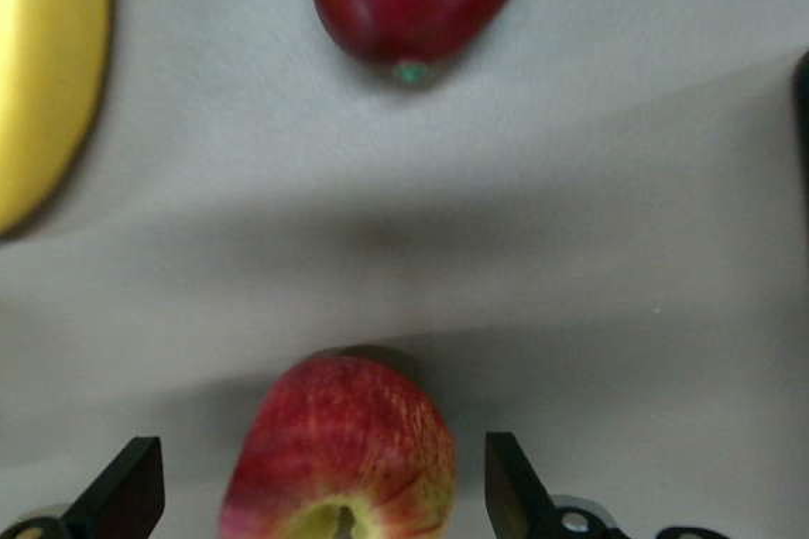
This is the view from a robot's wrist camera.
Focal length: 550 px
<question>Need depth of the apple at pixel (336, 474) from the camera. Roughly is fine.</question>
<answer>About 141mm</answer>
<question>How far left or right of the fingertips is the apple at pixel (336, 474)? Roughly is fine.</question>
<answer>4mm right</answer>
